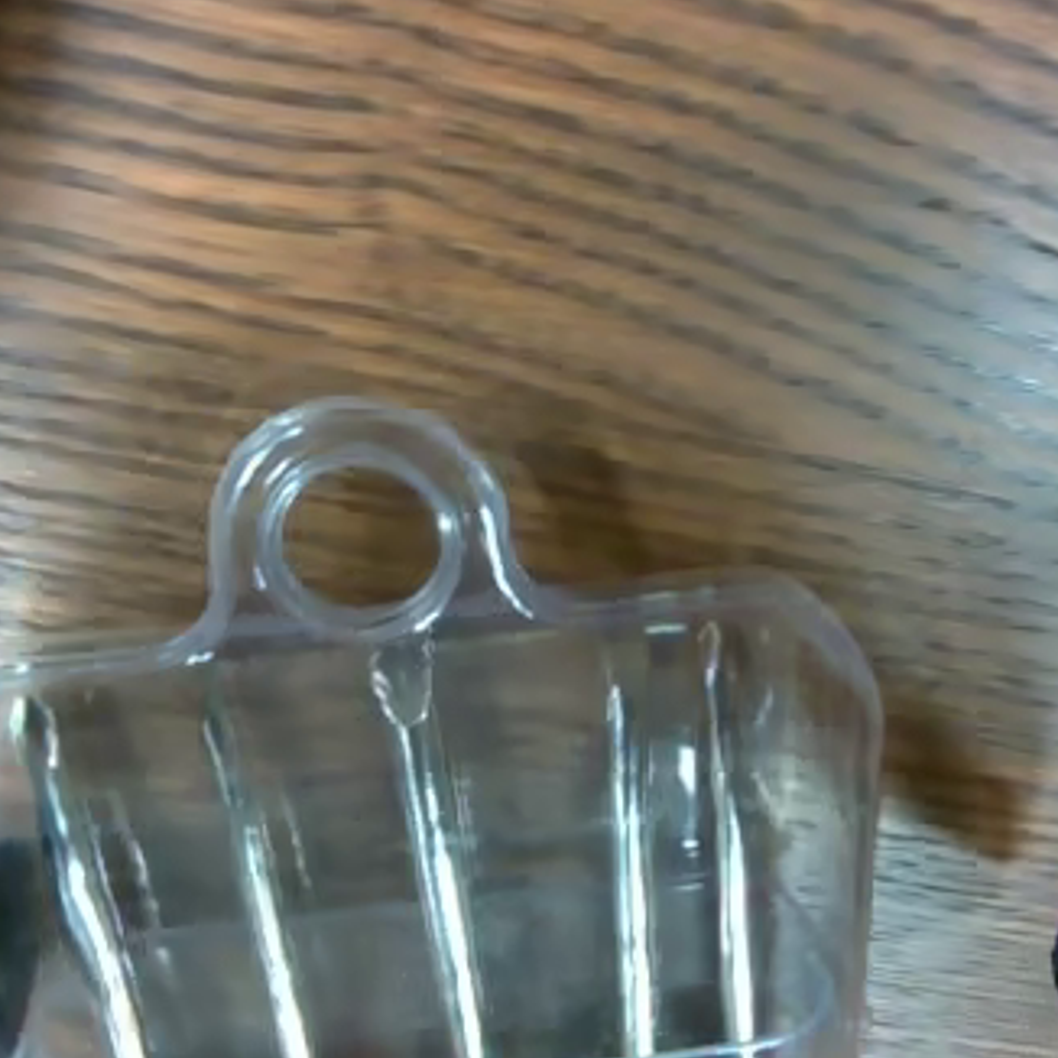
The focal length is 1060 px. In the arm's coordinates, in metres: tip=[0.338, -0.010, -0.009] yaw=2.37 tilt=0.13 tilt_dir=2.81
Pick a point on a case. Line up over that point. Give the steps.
Case: at (400, 787)
Spot straight below the gripper: (549, 908)
Gap right in the image ≈ -0.013 m
Gap up in the image ≈ 0.013 m
Image right, in the arm's axes = (cos(yaw), sin(yaw)) = (cos(2.37), sin(2.37)) = (-0.717, 0.697)
Image up, in the arm's axes = (-sin(yaw), cos(yaw)) = (-0.697, -0.717)
Move = gap right · image right + gap up · image up = -0.013 · (-0.717, 0.697) + 0.013 · (-0.697, -0.717) = (0.000, -0.018) m
New position = tip + move = (0.338, -0.010) + (0.000, -0.018) = (0.338, -0.028) m
Distance to move = √(0.000² + (-0.018)²) = 0.018 m
Lined up before the move (within 0.02 m)? 0.018 < 0.02, so yes
